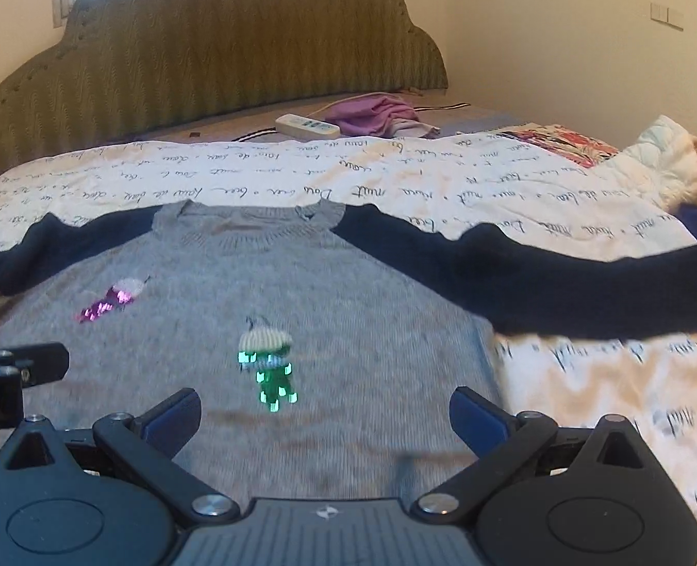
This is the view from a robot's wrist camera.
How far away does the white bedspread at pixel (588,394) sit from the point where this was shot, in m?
Approximately 0.20 metres.

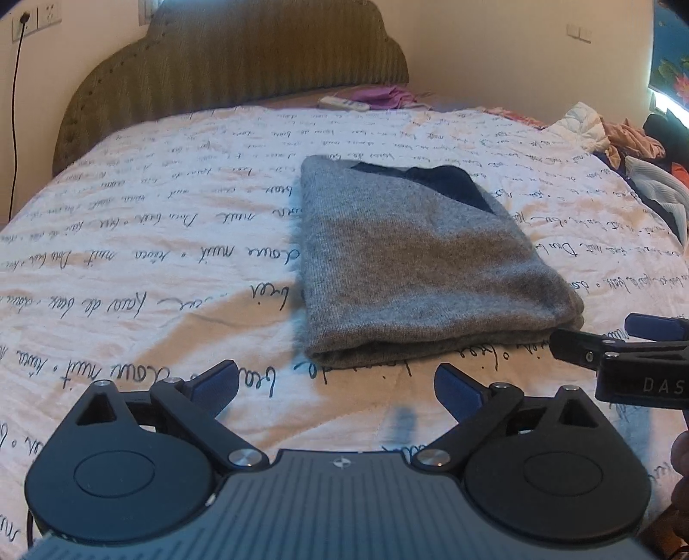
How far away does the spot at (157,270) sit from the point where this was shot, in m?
Approximately 0.26 metres.

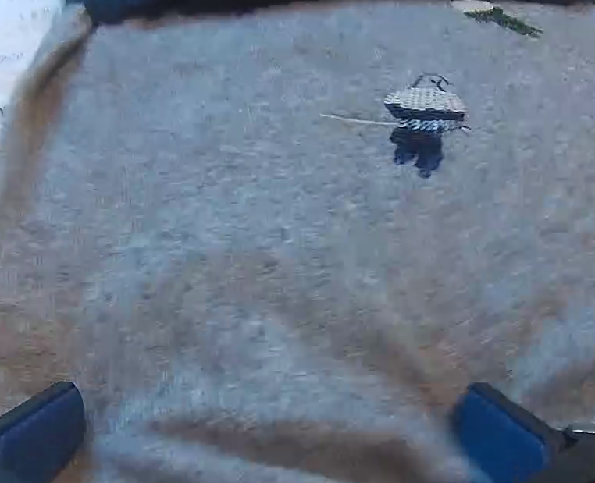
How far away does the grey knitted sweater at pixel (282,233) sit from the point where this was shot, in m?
Approximately 0.19 metres.

